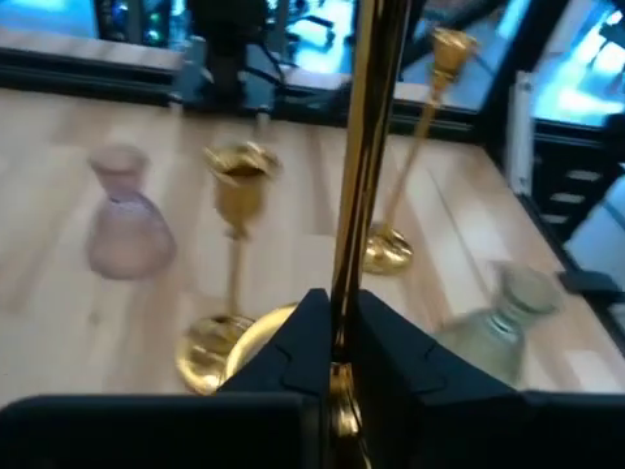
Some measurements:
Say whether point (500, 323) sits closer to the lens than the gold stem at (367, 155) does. nope
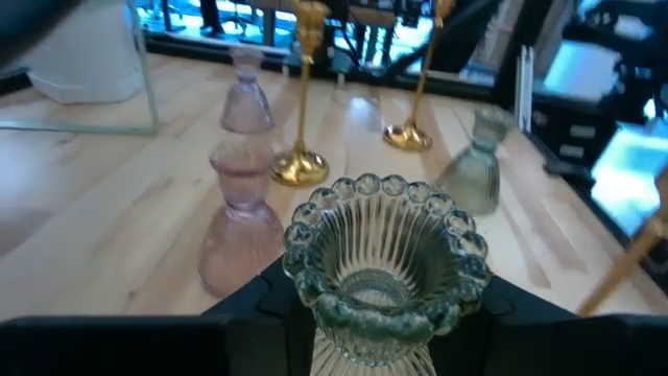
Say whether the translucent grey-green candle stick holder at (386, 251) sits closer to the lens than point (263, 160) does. yep
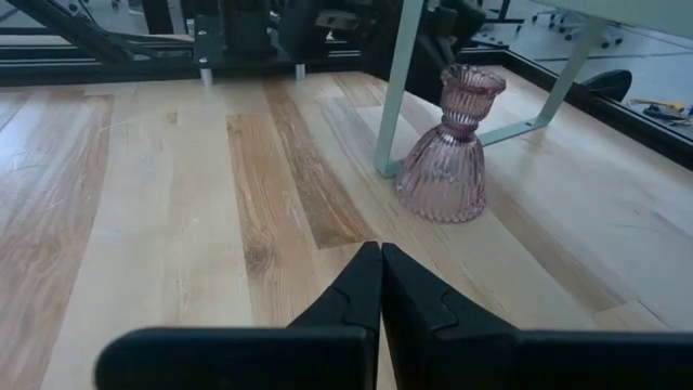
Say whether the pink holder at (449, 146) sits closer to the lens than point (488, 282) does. nope
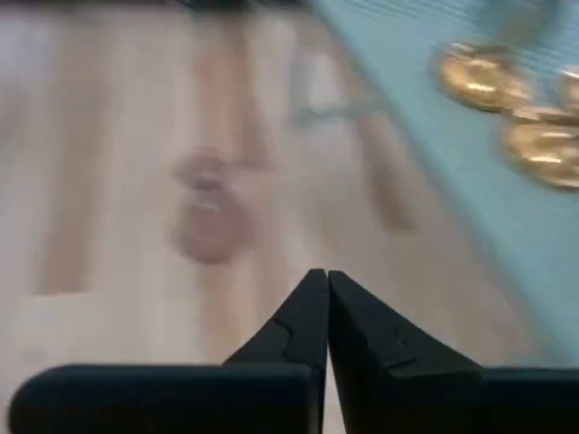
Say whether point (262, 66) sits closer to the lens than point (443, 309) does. nope
